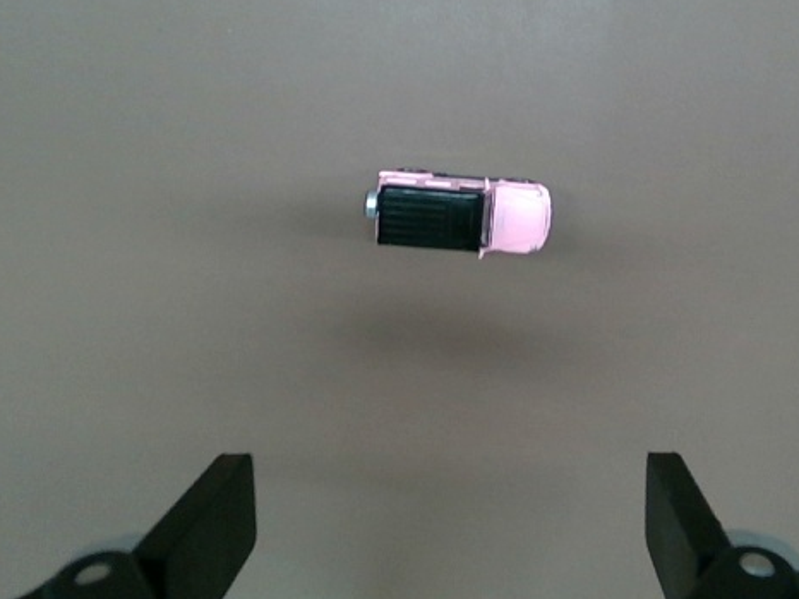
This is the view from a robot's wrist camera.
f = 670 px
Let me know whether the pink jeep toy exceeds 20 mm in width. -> Yes.
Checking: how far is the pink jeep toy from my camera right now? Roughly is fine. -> 456 mm.
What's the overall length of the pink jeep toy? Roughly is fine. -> 132 mm.
